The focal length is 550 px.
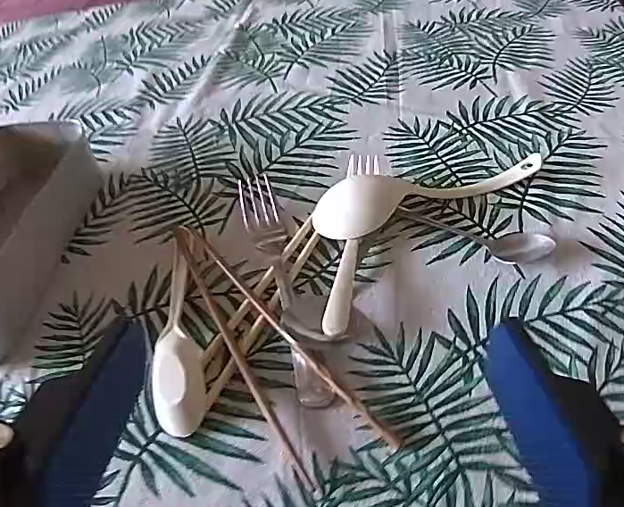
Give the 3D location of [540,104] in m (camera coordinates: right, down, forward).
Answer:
(0.203, -0.128, 0.445)

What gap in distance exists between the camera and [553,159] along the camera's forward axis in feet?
1.292

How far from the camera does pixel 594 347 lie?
11.06 inches

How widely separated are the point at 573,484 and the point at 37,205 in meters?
0.360

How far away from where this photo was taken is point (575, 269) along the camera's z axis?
0.320 meters

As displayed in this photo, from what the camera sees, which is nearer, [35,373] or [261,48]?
[35,373]

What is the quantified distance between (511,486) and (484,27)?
1.634 feet

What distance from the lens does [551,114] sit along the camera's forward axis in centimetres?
43.5

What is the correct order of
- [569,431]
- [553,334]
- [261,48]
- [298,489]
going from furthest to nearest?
1. [261,48]
2. [553,334]
3. [298,489]
4. [569,431]

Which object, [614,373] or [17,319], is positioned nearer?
[614,373]

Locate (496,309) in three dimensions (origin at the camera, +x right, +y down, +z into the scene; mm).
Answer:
(108, 34, 310)

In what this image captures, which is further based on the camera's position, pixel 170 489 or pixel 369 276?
pixel 369 276

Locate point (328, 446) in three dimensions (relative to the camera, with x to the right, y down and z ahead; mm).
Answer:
(8, 98, 266)

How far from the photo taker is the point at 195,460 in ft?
0.877

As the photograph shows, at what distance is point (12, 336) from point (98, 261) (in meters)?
0.085

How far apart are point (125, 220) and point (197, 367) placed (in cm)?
16.0

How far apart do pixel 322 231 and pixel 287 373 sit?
10.4 cm

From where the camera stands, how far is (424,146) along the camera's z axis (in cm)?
42.2

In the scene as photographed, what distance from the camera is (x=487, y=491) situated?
23.8cm

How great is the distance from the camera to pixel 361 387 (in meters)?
0.288

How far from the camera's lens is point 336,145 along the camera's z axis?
43.5 centimetres

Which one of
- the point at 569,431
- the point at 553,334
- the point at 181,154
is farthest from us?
the point at 181,154

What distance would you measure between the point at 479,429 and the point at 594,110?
0.322m
